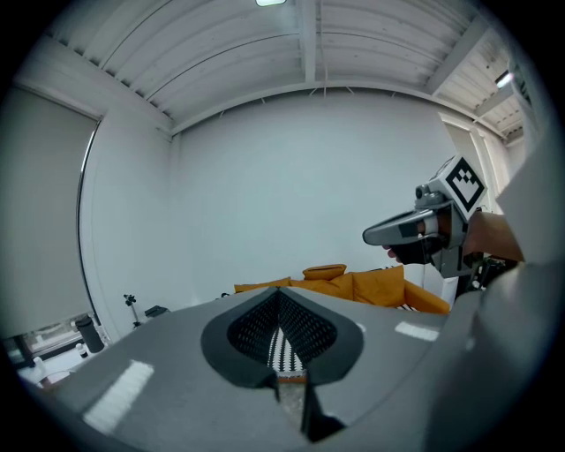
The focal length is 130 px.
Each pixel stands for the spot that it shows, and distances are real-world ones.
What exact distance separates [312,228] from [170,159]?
2159 millimetres

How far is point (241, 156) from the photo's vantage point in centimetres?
138.2

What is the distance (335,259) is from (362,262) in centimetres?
29.2

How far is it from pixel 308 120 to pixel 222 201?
1.35 metres

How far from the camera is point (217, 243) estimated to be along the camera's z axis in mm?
1401

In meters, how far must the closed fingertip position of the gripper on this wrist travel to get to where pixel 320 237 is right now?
1.20

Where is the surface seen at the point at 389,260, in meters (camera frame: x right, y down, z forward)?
(1.124, 0.384, 1.147)

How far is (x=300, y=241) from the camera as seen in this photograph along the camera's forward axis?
128.1 cm

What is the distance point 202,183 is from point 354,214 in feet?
5.72

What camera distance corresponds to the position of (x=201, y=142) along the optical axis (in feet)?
4.82

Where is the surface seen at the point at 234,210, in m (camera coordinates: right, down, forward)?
(-0.514, -0.148, 1.379)

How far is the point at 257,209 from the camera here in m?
1.34

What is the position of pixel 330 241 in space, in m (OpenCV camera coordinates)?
(0.469, 0.167, 1.243)

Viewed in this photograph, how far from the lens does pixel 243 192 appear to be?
1369 millimetres

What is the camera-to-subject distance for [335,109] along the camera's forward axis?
1248 millimetres

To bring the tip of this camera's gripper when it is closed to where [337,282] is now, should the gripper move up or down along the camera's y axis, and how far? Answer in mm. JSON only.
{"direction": "down", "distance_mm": 438}

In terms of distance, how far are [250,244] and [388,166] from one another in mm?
1736

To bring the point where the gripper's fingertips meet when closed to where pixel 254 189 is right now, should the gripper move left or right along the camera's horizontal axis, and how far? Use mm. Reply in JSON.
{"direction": "left", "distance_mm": 296}

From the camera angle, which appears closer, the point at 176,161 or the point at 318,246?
the point at 318,246

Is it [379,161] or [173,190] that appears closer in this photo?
[379,161]

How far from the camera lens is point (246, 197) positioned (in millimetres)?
1362

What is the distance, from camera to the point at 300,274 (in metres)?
1.27

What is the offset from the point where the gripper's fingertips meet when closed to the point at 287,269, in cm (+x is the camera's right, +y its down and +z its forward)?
(4.3, 40.2, 118.2)

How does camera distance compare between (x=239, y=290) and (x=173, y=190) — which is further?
(x=173, y=190)

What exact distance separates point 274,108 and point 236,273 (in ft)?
6.65
